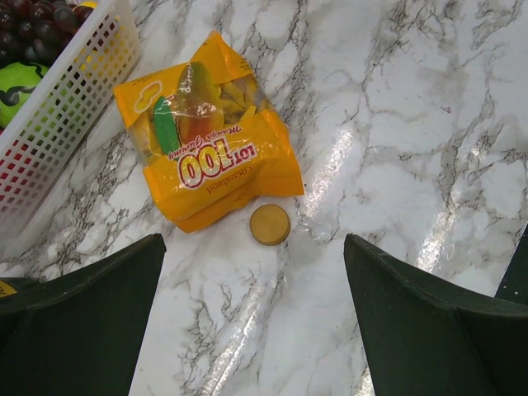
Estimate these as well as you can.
Would placing the golden-orange round plastic screw cap at (270, 226) require more free space than placing the orange mango-gummy bag at (209, 136)?
No.
If a lid made to fit the golden-orange round plastic screw cap at (270, 226) were put over the orange mango-gummy bag at (209, 136), would it be too small?
Yes.
